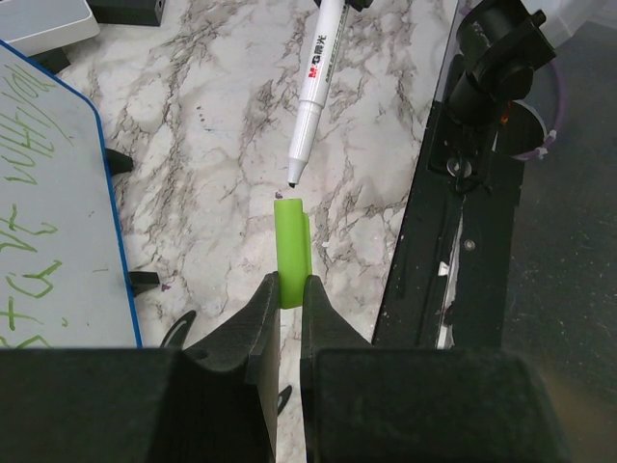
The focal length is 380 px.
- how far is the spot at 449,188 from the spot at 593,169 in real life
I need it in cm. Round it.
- Straight line: 20 cm.
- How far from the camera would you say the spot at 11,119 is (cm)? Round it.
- About 30 cm.
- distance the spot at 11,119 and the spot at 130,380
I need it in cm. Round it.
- Around 37 cm.
